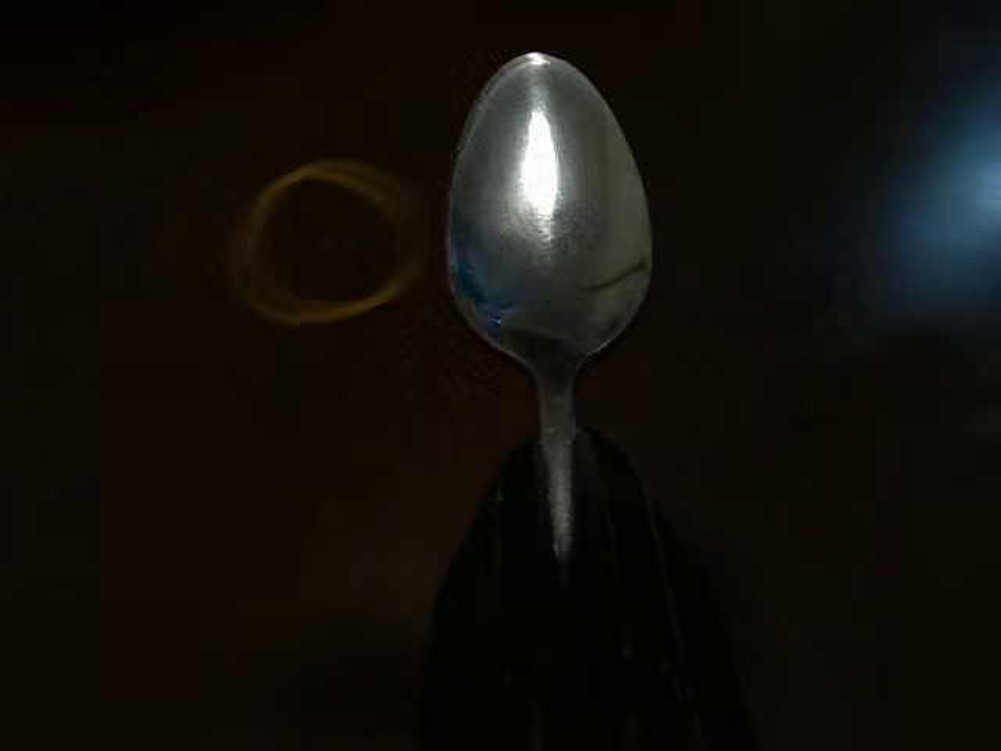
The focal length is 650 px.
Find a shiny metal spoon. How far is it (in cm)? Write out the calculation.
Pixel: (548, 202)
Edges: (463, 313), (642, 301)
Size in the image = sqrt((642 - 463)**2 + (313 - 301)**2) = 179 px
Actual size ~ 3.3 cm
Distance from the camera = focal length * actual size / size in the image = 650 * 3.3 / 179 = 12.0 cm
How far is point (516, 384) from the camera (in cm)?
11.0
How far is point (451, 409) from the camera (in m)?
0.11
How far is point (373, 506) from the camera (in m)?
0.10
